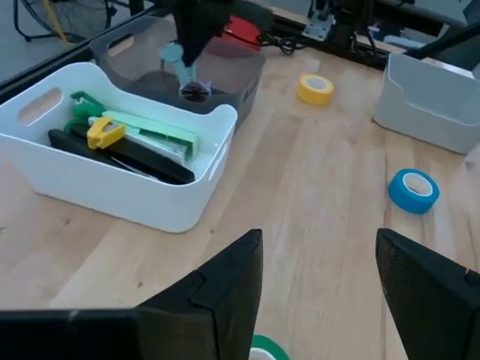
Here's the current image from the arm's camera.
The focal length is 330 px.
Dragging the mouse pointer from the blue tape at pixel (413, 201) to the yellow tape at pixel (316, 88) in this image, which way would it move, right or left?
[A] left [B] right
A
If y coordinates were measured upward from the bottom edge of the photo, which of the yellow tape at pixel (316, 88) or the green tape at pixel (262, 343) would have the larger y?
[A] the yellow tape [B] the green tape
A
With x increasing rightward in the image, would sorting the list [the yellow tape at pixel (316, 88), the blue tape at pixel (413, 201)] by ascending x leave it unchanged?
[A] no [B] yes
B
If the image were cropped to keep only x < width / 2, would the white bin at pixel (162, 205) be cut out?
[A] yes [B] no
B
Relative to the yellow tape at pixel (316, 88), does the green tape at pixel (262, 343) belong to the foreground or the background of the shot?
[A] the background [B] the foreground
B
